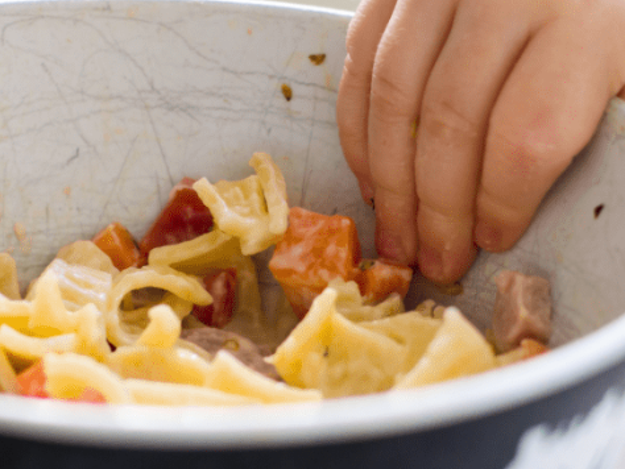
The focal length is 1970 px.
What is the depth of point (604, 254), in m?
0.27
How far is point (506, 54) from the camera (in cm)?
28.5
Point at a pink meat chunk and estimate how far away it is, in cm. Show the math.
Location: (521, 310)
Opposite edges: (510, 349), (528, 274)
Size in the image = √((528 − 510)² + (349 − 274)²) = 77 px
Real size ≈ 1.1 cm
Depth = focal length × real size ÷ size in the image = 1970 × 1.1 ÷ 77 = 28.1 cm
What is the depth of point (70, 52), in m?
0.31
